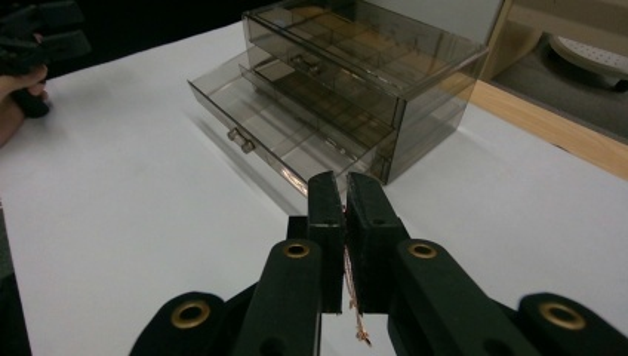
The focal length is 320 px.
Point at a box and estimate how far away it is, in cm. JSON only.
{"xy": [338, 98], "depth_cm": 31.1}
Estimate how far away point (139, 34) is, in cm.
111.1
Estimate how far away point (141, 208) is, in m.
0.314
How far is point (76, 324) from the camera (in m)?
0.243
